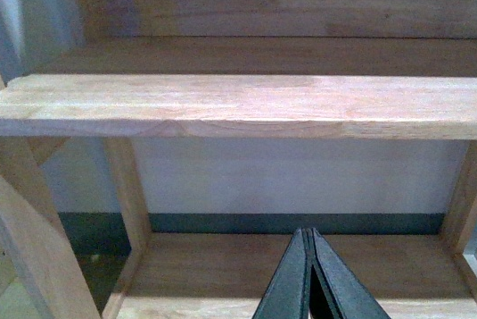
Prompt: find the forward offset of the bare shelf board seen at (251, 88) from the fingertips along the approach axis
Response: 27.2 cm

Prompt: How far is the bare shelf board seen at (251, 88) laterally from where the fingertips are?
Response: 3.2 cm left

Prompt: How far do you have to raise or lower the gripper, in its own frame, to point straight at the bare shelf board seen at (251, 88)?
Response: 4.6 cm down

